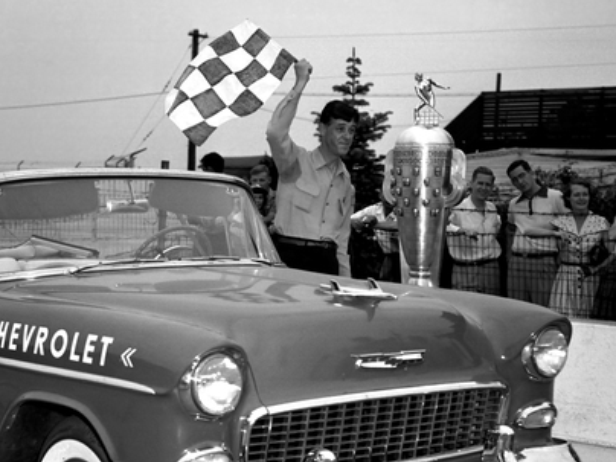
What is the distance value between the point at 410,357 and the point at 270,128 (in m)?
2.74

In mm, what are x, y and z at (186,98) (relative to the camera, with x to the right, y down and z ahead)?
(-734, -803, 7569)

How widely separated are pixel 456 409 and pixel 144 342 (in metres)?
1.14

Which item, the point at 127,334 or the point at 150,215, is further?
the point at 150,215

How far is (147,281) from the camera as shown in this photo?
4.53m

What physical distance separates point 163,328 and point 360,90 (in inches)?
941

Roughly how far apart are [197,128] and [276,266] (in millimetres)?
2559

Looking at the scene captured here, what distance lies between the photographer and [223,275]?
15.6 ft

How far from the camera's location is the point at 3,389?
409cm

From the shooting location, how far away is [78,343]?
3.82m

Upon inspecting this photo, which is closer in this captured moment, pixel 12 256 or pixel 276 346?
pixel 276 346

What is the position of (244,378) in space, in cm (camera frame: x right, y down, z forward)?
(-18, 43, 358)

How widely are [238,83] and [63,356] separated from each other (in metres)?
3.85

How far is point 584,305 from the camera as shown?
788 cm

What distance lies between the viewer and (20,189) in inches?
189

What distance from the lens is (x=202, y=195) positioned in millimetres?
5129

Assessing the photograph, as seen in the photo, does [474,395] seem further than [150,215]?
No

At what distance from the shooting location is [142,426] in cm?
357

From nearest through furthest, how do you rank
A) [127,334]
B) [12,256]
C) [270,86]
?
[127,334] < [12,256] < [270,86]

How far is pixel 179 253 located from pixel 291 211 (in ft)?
6.10

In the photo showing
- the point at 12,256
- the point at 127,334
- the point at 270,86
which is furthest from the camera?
the point at 270,86

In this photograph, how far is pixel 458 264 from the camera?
8.50m

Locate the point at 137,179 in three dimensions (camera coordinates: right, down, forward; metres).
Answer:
(-0.68, -0.21, 4.99)
